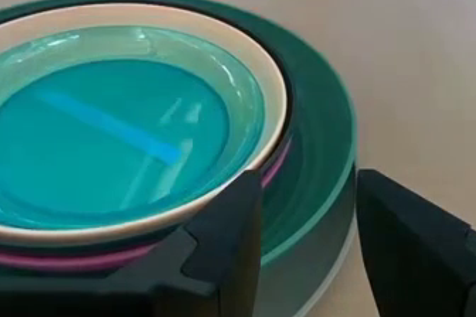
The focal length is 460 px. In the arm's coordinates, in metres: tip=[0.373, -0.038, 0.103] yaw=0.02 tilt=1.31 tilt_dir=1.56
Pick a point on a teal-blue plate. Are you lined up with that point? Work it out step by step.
Teal-blue plate: pixel (98, 137)
Going straight down, the gripper lands: below the image
Gap right in the image: about -0.087 m
Gap up in the image: about 0.105 m
Image right, in the arm's axes = (cos(yaw), sin(yaw)) = (cos(0.02), sin(0.02)) = (1.000, 0.020)
Image up, in the arm's axes = (-sin(yaw), cos(yaw)) = (-0.020, 1.000)
Move = gap right * image right + gap up * image up = -0.087 * (1.000, 0.020) + 0.105 * (-0.020, 1.000) = (-0.089, 0.103) m
New position = tip + move = (0.373, -0.038) + (-0.089, 0.103) = (0.284, 0.065) m
Length of the move = sqrt((-0.089)^2 + 0.103^2) = 0.136 m
Lined up (within 0.02 m)? 0.136 >= 0.02, so no
